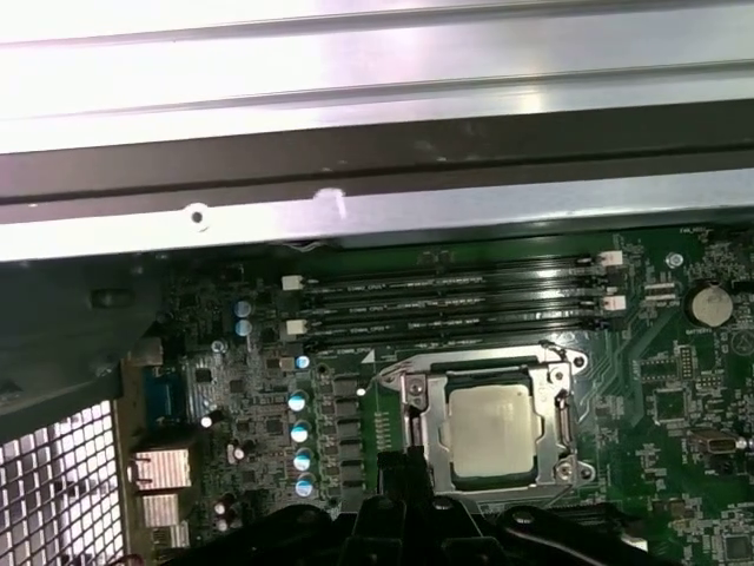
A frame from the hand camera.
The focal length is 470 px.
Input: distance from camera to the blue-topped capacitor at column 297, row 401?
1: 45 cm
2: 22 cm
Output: 2
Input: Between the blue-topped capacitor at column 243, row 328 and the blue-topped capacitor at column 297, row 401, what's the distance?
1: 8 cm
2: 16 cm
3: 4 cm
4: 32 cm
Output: 3
